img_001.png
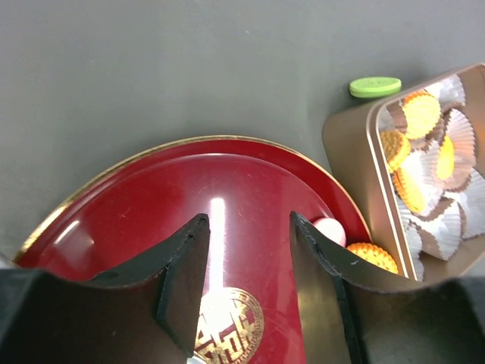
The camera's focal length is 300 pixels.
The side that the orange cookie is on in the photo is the right.
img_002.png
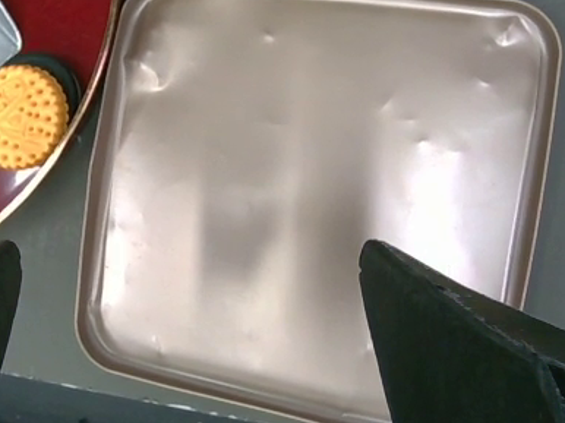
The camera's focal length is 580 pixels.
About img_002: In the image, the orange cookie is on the left.
